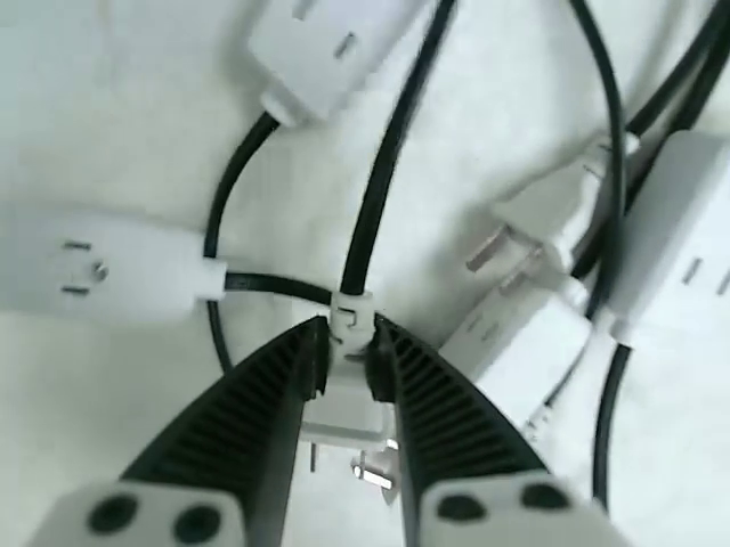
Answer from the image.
1. Please estimate how far the surface at [463, 414] lies from the loose plug near [546, 215]. A rough figure will do. Write numbers in words.
Six centimetres.
2. Which is further into the scene, the white outlet socket near [96, 270] or the loose plug near [546, 215]?
The white outlet socket.
3. Give the depth of the white two-prong plug near [343, 416] relative to the camera. A rough figure will do. Write numbers in words.
Thirteen centimetres.
4. What's the z-distance of the surface at [672, 199] from the camera? A rough figure will do. Write numbers in words.
Thirteen centimetres.
5. For this image, determine the depth of the surface at [187, 299]. A rough figure will do. Write numbers in words.
Sixteen centimetres.
6. Which lies at the greater depth: the surface at [472, 426] or the surface at [528, 91]?
The surface at [528, 91].
